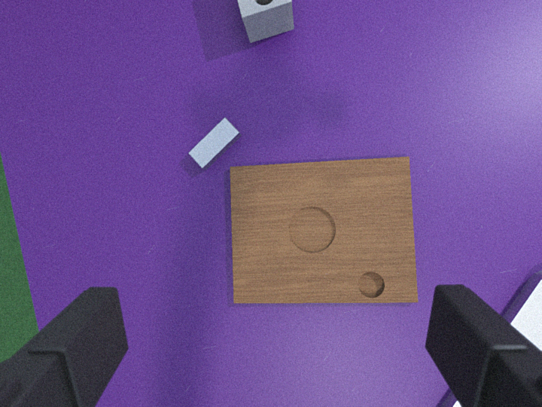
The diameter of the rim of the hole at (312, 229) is 0.053m.
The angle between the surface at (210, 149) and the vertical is 90°.
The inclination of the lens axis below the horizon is 82°.
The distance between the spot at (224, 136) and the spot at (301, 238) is 0.149m.
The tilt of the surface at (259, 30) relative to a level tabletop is 90°.
